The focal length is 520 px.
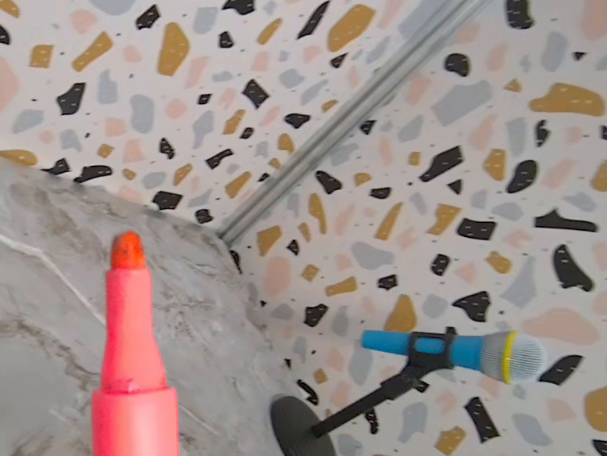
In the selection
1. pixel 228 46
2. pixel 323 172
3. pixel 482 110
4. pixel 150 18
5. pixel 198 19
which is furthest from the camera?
pixel 323 172

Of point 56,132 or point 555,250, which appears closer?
point 56,132

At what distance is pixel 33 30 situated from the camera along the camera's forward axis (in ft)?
1.651

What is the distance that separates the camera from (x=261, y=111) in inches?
30.80

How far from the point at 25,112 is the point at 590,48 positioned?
2.169ft

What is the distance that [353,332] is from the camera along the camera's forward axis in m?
0.846

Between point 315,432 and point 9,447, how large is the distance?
0.432 metres

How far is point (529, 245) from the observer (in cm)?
76.6

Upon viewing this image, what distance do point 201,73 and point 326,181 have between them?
30.1 cm

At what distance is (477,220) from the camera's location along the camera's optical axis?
0.796 metres

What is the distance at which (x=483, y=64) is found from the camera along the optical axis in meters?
0.824

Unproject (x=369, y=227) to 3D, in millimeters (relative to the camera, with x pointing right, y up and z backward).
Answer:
(87, -5, -860)

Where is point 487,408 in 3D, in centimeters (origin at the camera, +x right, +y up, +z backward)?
(22.6, -22.3, -75.2)

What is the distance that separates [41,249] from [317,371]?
0.504 meters

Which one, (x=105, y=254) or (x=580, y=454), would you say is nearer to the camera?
(x=105, y=254)

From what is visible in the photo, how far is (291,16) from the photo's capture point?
685mm

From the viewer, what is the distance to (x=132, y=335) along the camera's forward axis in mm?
83

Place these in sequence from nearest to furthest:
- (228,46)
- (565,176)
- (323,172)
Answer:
(228,46)
(565,176)
(323,172)

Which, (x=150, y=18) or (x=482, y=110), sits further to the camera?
(x=482, y=110)

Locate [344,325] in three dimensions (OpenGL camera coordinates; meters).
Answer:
(0.055, -0.145, -0.856)

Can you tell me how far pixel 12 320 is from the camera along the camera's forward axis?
0.405m

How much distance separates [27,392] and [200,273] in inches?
15.57

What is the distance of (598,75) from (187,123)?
48.1 centimetres
